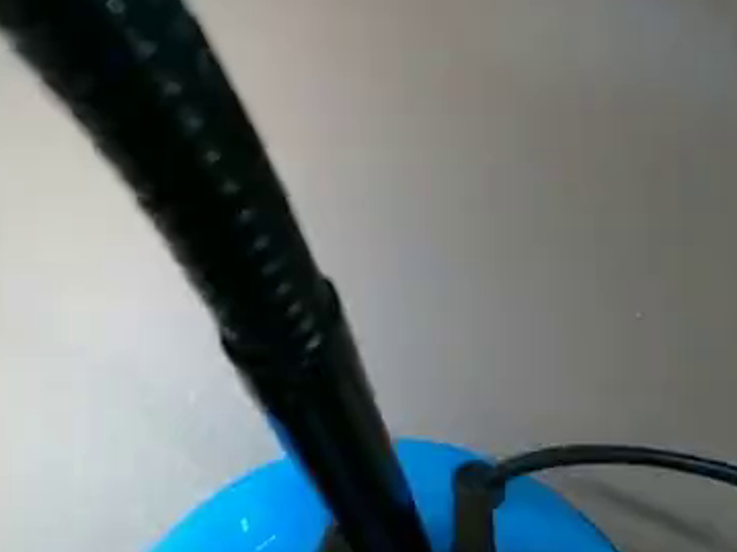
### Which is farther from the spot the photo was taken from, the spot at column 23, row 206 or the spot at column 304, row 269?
the spot at column 23, row 206

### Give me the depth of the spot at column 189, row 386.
24.0 centimeters

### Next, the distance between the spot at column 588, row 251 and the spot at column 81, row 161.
18.6 centimeters

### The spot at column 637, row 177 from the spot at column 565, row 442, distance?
8.7 centimeters

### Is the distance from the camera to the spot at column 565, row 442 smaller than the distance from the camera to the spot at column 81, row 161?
yes

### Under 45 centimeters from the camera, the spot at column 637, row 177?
yes

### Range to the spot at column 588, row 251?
22.7 centimeters

